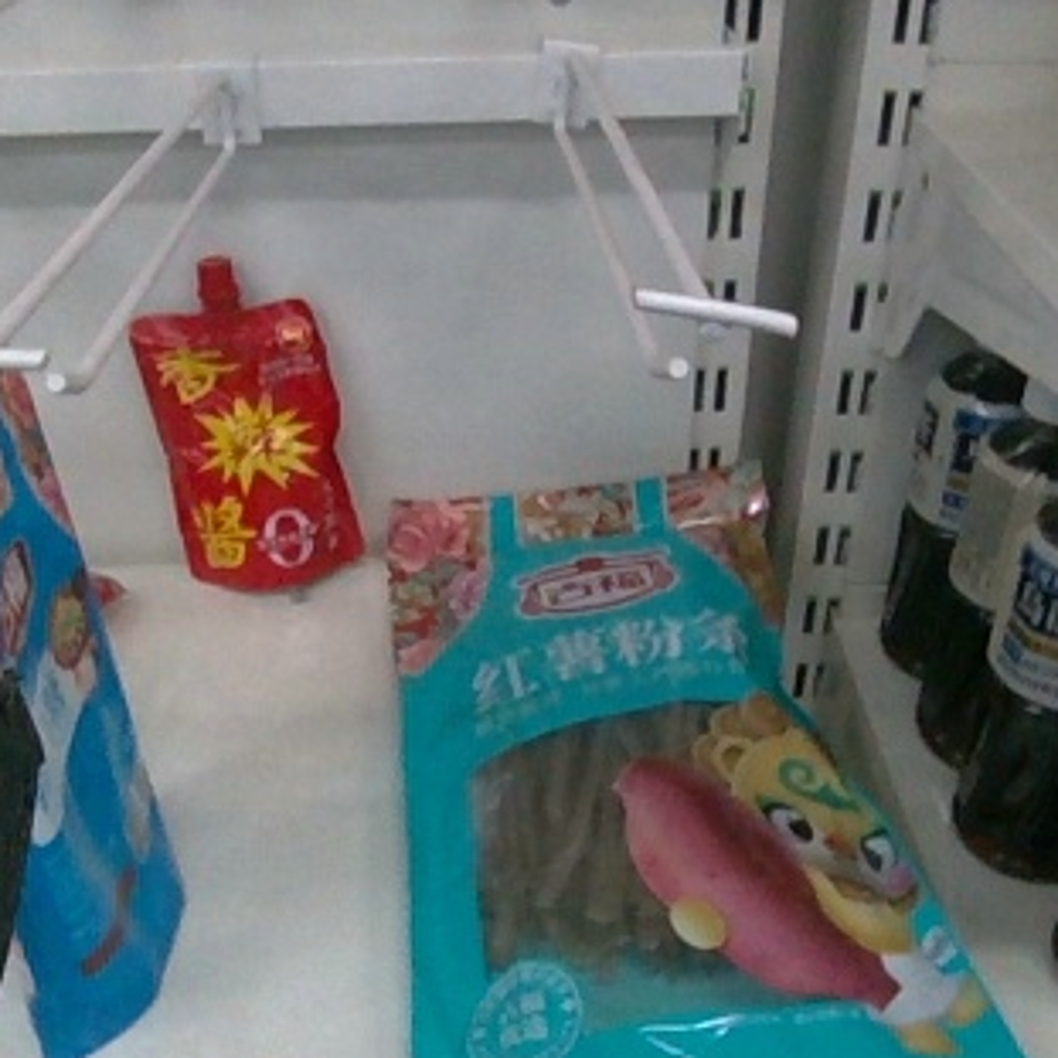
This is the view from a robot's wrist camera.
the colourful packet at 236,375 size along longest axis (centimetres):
17.5
